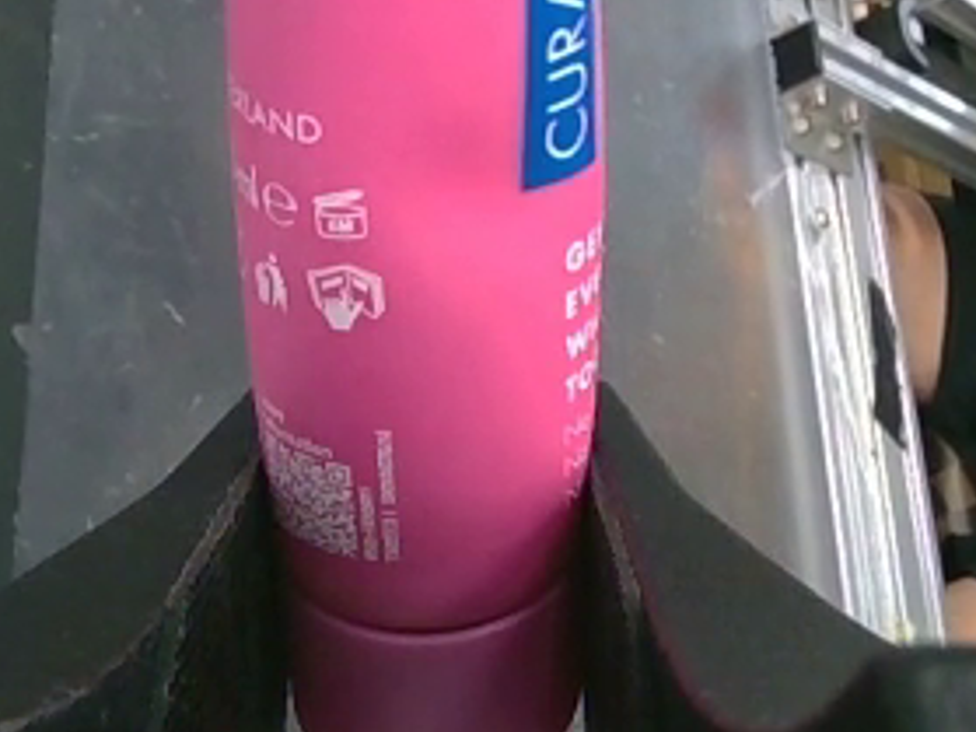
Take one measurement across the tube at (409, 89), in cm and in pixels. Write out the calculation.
Actual span: about 2.7 cm
Edge pixels: (229, 89), (603, 89)
Apparent span = 603 - 229 = 374 px
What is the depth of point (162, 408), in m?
0.40
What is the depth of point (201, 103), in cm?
44.6
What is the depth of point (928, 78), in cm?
80.3
